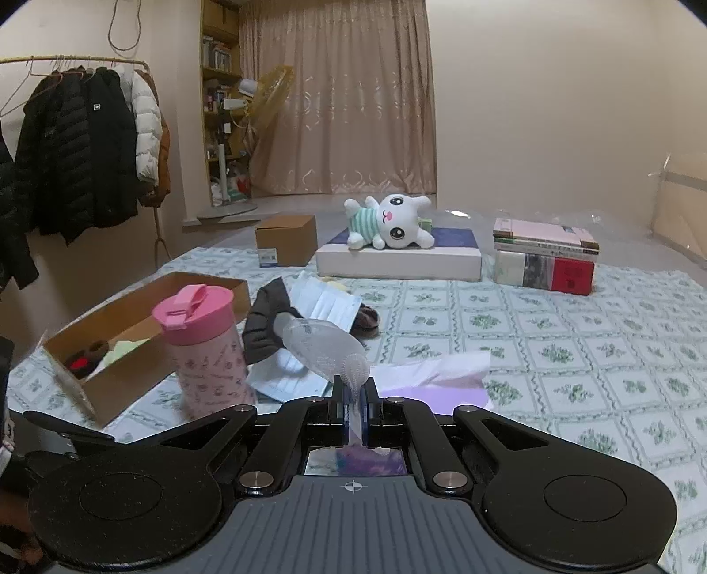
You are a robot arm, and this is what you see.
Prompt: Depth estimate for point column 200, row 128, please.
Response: about 176.1 centimeters

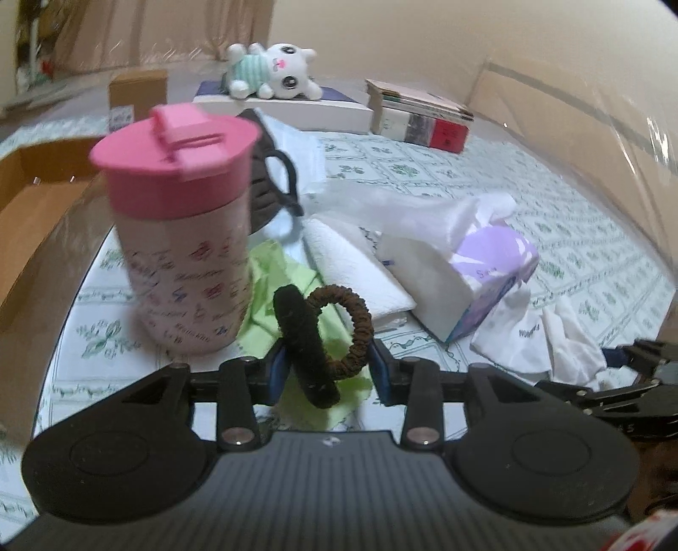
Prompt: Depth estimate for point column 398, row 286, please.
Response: about 24.4 centimeters

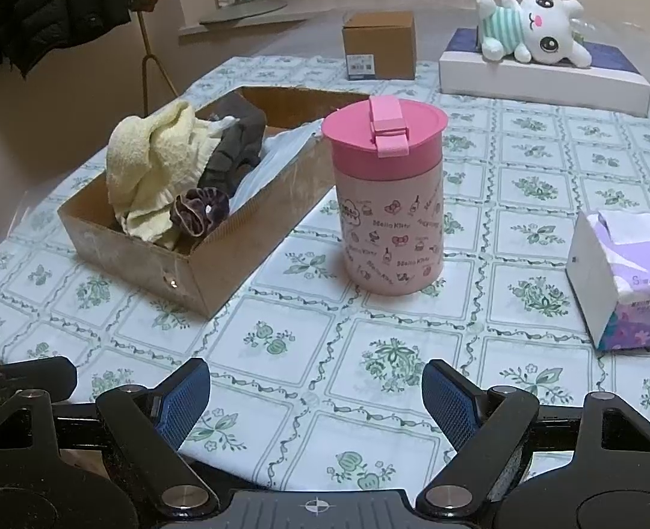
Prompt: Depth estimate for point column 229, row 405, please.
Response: about 30.1 centimeters

